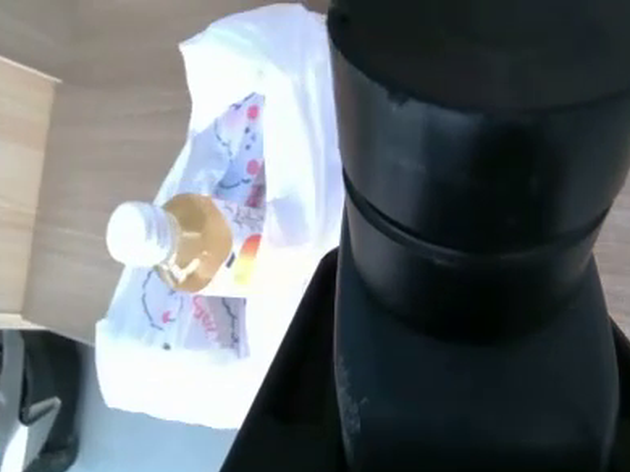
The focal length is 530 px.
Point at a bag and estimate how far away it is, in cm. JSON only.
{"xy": [186, 345], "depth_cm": 48.7}
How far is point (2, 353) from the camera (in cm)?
176.3
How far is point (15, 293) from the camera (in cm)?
71.2
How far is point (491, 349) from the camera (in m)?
0.073
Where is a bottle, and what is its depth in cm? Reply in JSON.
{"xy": [189, 236], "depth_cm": 33.9}
